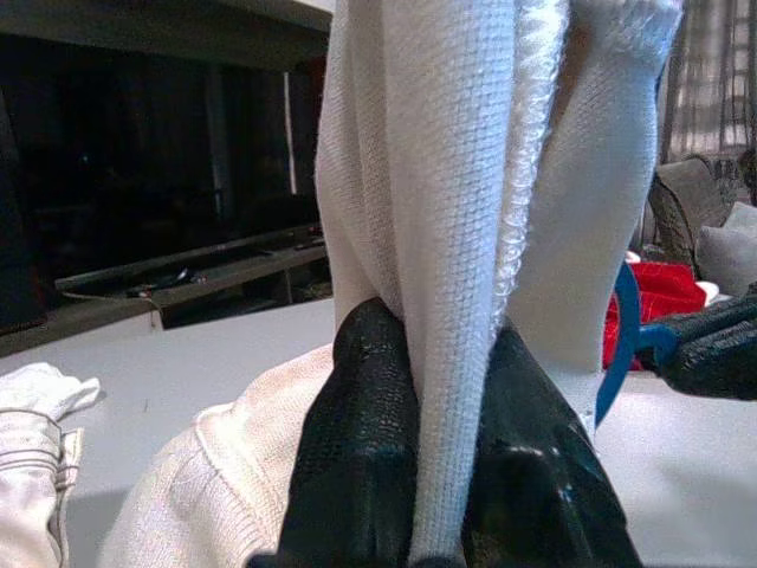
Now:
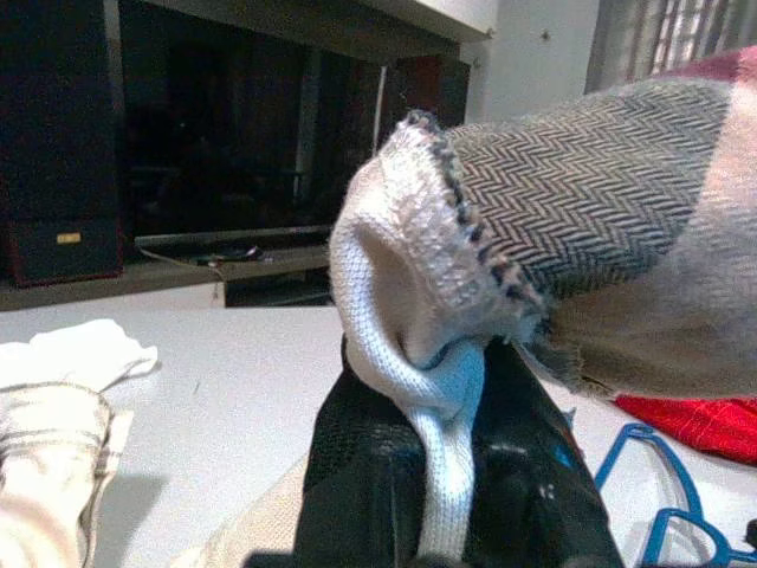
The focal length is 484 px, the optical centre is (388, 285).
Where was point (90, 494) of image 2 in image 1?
[54, 505]
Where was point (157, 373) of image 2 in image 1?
[102, 401]
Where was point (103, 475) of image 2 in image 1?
[64, 487]
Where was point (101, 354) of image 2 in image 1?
[40, 395]
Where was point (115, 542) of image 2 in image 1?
[87, 552]
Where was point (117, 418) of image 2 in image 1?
[69, 436]
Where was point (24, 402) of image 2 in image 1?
out of view
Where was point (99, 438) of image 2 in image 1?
[54, 455]
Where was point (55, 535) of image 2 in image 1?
[26, 545]
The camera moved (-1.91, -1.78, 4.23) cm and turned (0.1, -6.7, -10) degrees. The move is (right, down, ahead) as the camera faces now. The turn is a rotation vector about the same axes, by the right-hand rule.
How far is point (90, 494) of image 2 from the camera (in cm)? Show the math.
In image 1: (54, 505)
Lens distortion: small
Without the rotation = (54, 505) rotated by (-0.1, 6.7, 10) degrees = (101, 438)
Parallax in y = 438 - 494 = -56 px
Pixels from centre = 438 - 285 = 153 px
Depth = (focal length * move down - pixels from centre * move ahead) / parallax = (484 * (-1.78) - 153 * 4.23) / (-56) = (-861.52 - 647.19) / (-56) = -1508.71 / (-56) = 26.9 cm
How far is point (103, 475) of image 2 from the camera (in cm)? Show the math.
In image 1: (64, 487)
Lens distortion: small
Without the rotation = (64, 487) rotated by (-0.1, 6.7, 10) degrees = (113, 423)
Parallax in y = 423 - 475 = -52 px
Pixels from centre = 423 - 285 = 138 px
Depth = (focal length * move down - pixels from centre * move ahead) / parallax = (484 * (-1.78) - 138 * 4.23) / (-52) = (-861.52 - 583.74) / (-52) = -1445.26 / (-52) = 27.8 cm
